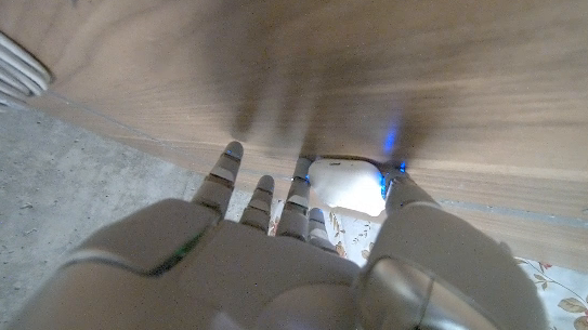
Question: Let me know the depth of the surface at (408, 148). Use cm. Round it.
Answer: 12 cm

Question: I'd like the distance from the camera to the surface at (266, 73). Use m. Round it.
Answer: 0.10 m

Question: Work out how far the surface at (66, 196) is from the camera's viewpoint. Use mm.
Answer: 449 mm

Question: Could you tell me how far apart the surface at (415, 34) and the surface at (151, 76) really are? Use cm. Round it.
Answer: 14 cm

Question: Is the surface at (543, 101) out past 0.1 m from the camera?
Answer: No

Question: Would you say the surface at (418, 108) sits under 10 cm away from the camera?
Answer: Yes

